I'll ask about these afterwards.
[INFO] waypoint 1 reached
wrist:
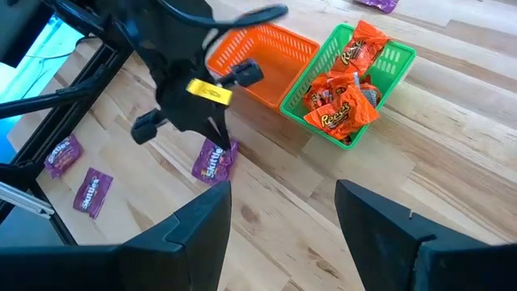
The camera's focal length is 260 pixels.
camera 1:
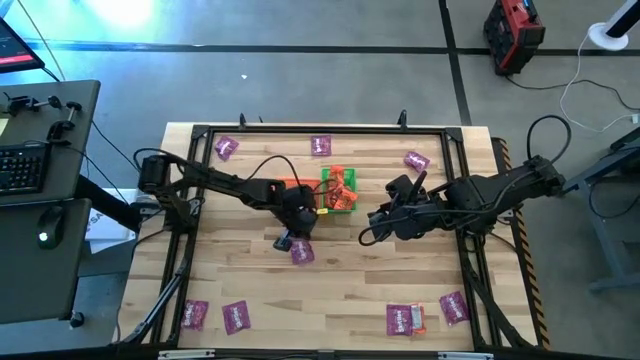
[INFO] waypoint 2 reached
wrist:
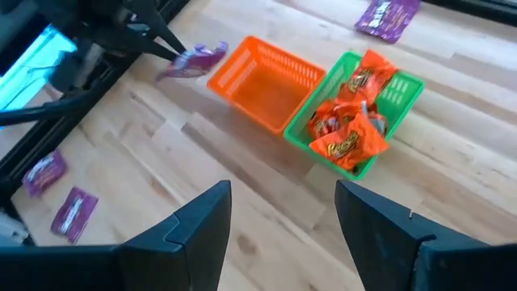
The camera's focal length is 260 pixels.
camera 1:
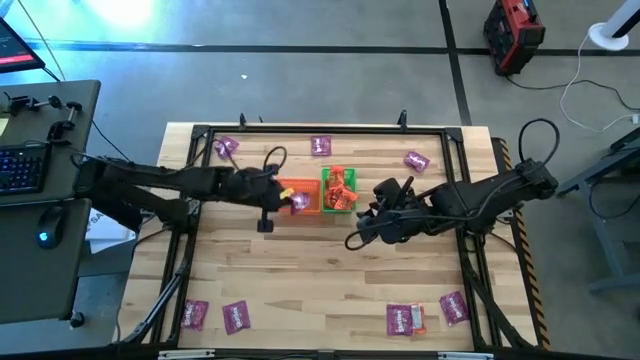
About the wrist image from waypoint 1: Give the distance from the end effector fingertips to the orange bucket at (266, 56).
39.3 centimeters
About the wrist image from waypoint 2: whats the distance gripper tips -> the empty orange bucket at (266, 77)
37.0 centimeters
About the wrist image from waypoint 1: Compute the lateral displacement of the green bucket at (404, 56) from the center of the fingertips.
Right 16.8 centimeters
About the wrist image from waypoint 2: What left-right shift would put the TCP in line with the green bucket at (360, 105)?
Right 10.6 centimeters
